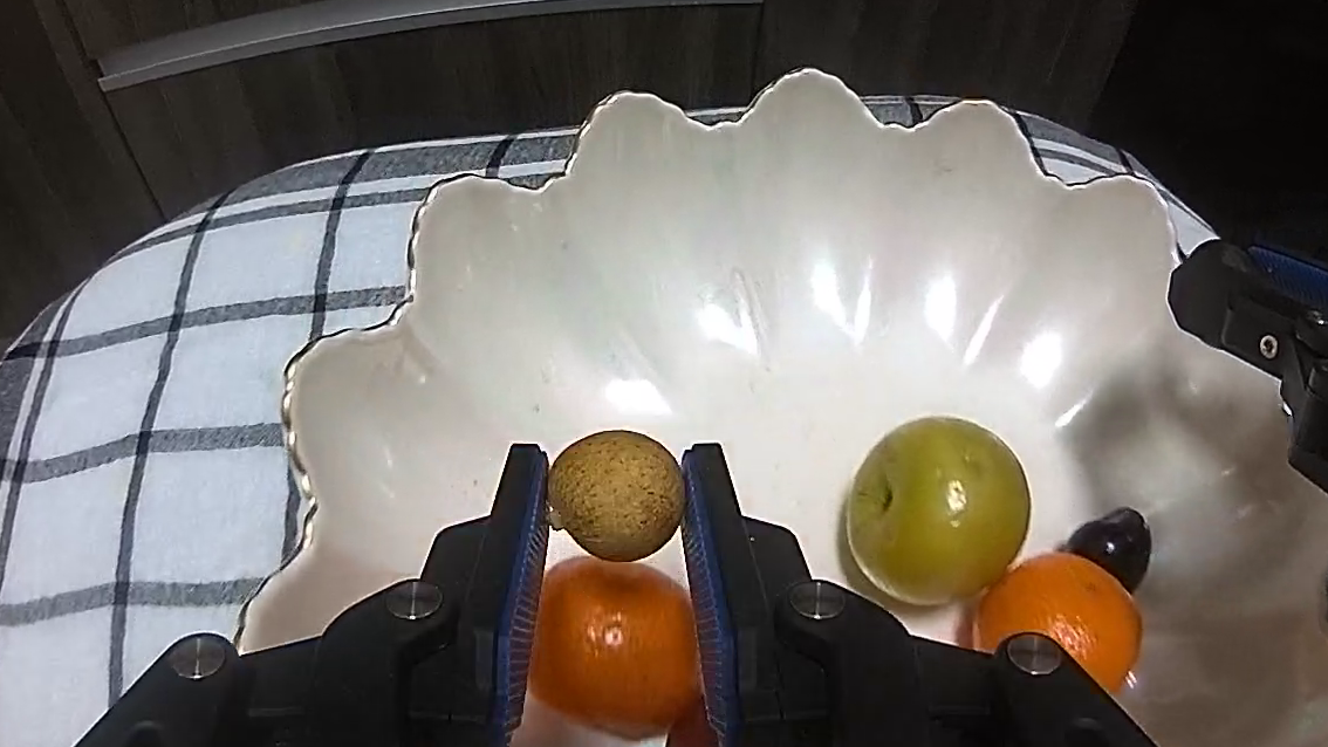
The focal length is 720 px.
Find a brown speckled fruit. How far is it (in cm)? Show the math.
Pixel: (618, 498)
Edges: (615, 431), (615, 560)
Span in pixels = 560 - 431 = 129 px
Actual span ≈ 2.1 cm
Depth = focal length * actual span / span in pixels = 720 * 2.1 / 129 = 11.7 cm
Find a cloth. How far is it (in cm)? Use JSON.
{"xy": [124, 502], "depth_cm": 18.8}
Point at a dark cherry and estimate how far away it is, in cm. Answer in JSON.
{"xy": [1113, 540], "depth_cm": 15.5}
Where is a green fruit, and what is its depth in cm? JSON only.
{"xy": [937, 513], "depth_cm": 14.6}
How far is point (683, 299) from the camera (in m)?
0.221
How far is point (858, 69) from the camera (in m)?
0.628
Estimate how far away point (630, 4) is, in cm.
54.3
